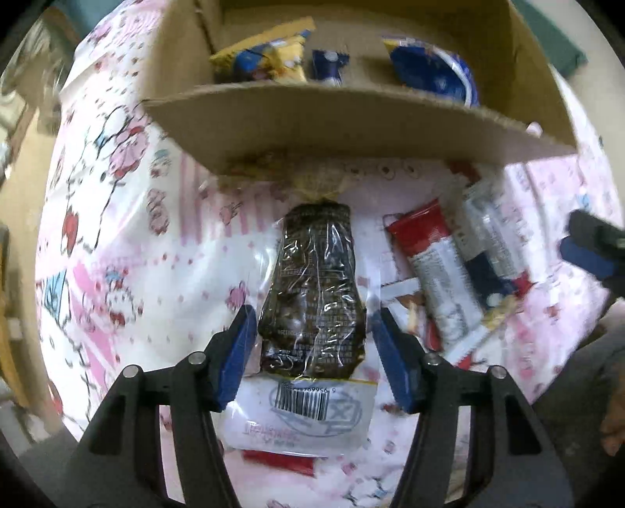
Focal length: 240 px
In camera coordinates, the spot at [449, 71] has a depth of 10.9 cm.
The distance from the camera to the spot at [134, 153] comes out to 13.0 cm.
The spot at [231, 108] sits 6.3 cm from the camera.
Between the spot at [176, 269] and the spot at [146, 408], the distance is 8.6 cm.
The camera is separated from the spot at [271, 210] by 13.8 cm.
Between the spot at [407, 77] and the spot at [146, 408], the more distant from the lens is the spot at [407, 77].
